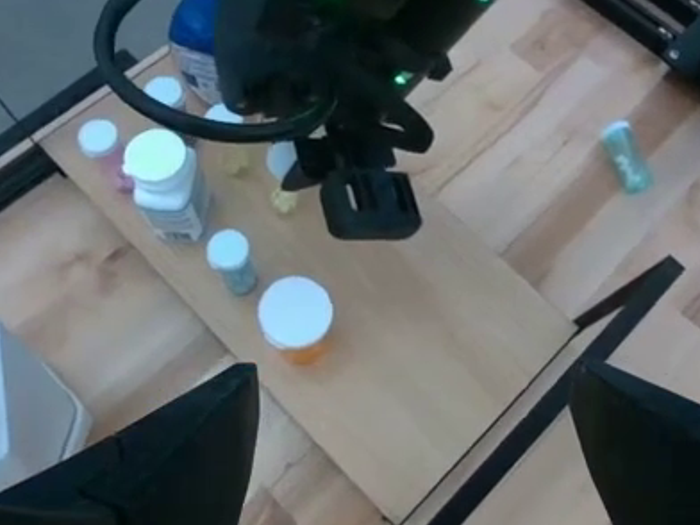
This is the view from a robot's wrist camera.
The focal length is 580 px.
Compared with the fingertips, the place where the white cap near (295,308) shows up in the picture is higher.
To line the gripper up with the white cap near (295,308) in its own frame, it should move 2 inches left and 3 inches down.
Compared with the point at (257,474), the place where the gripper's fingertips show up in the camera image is higher.
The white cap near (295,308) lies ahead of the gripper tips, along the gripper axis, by 9 inches.
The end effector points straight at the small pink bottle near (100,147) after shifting 8 inches left and 0 inches up.
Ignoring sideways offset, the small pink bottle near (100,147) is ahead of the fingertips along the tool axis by 12 inches.
